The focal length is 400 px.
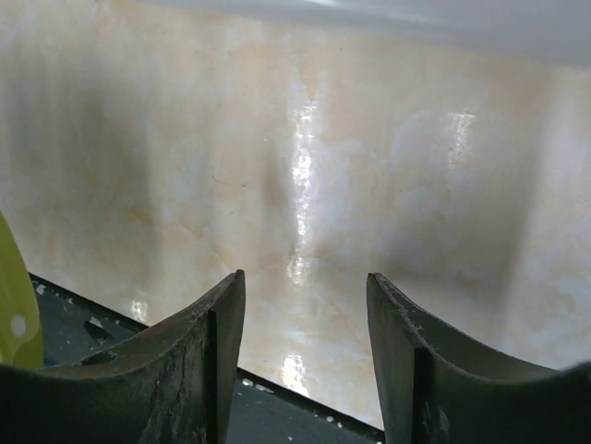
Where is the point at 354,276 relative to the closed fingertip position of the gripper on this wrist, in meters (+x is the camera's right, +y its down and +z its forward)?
(0.020, 0.000, 0.009)

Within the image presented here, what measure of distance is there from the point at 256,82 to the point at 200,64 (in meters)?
0.03

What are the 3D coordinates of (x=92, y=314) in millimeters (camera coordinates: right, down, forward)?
(-130, 59, 261)

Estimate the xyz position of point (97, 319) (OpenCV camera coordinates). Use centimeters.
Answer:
(-12.6, 6.2, 25.9)

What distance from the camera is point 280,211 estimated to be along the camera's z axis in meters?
0.17

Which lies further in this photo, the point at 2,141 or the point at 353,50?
the point at 2,141

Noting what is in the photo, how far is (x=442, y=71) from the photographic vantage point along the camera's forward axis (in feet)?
0.42

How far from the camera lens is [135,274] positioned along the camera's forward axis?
0.23 meters

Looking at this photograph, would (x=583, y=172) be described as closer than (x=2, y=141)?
Yes

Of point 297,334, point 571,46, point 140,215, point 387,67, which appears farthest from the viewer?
point 140,215

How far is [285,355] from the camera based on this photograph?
184 millimetres

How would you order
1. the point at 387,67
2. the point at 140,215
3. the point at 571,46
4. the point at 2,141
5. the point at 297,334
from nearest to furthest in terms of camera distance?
1. the point at 571,46
2. the point at 387,67
3. the point at 297,334
4. the point at 140,215
5. the point at 2,141

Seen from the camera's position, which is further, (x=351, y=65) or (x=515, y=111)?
(x=351, y=65)

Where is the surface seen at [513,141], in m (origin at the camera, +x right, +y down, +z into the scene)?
(0.068, -0.025, 0.119)

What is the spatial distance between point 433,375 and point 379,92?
103 mm

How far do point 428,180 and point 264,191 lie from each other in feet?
0.23

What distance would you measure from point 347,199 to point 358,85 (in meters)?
0.04

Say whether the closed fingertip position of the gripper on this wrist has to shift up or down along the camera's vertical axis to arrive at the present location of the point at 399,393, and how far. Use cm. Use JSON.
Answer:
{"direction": "down", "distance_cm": 1.8}

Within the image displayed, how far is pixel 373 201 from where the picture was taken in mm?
148

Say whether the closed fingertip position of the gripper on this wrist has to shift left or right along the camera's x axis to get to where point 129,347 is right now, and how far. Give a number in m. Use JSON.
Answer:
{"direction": "left", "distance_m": 0.037}

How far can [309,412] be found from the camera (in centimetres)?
18.1

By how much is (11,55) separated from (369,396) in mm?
291

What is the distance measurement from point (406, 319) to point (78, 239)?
0.756 ft

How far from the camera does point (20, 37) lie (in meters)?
0.25

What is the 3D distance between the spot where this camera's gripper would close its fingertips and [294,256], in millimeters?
24

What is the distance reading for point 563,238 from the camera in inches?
4.59

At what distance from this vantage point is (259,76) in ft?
0.54
